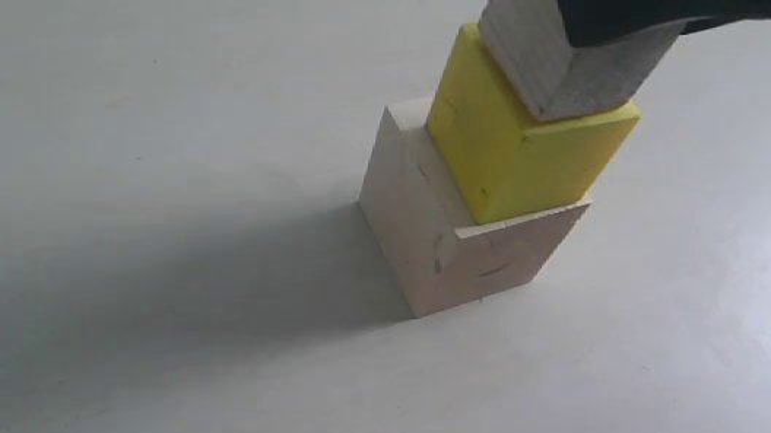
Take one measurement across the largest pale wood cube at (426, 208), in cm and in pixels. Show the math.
Physical size ≈ 10.9 cm
Edge pixels: (368, 172), (534, 276)
Size in the image = √((534 - 368)² + (276 - 172)²) = 196 px
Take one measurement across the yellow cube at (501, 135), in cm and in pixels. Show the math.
Physical size ≈ 8.2 cm
Edge pixels: (434, 102), (593, 181)
Size in the image = √((593 - 434)² + (181 - 102)²) = 178 px
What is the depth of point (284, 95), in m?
0.431
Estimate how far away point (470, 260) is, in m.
0.352
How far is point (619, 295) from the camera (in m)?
0.442
